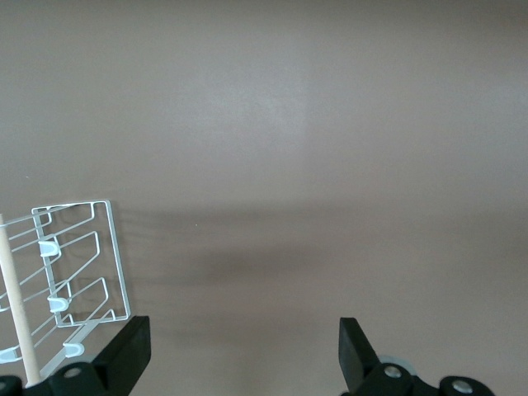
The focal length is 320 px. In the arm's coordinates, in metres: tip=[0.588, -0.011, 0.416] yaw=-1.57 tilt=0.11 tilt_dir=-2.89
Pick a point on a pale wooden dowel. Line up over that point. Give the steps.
Pale wooden dowel: pixel (6, 257)
Spot straight below the gripper: (254, 192)
Gap right in the picture ≈ -0.318 m
Gap up in the picture ≈ -0.049 m
Picture right, in the arm's axes = (cos(yaw), sin(yaw)) = (cos(-1.57), sin(-1.57)) = (0.001, -1.000)
Picture up, in the arm's axes = (-sin(yaw), cos(yaw)) = (1.000, 0.001)
Move = gap right × picture right + gap up × picture up = -0.318 × (0.001, -1.000) + (-0.049) × (1.000, 0.001) = (-0.049, 0.318) m
Target = tip + move = (0.588, -0.011) + (-0.049, 0.318) = (0.539, 0.307) m
Length of the move = √((-0.049)² + 0.318²) = 0.322 m
Lined up already (within 0.02 m)? 0.322 ≥ 0.02, so no
